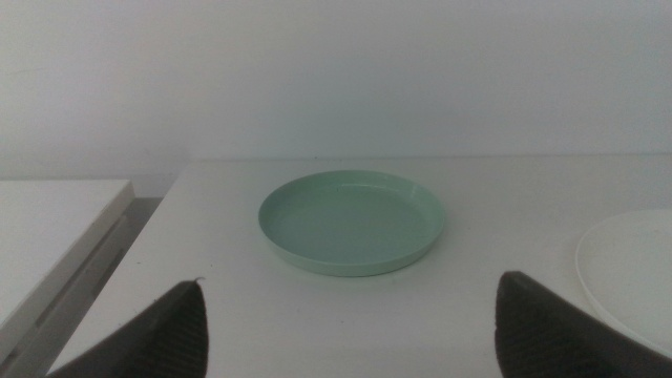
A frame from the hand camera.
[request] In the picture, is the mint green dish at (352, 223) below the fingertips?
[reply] no
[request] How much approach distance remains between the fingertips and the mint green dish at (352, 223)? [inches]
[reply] about 13.1 inches
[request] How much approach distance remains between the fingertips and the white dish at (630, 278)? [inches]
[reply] about 9.2 inches
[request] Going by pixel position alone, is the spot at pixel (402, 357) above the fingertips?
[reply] no
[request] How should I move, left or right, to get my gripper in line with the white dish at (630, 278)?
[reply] right
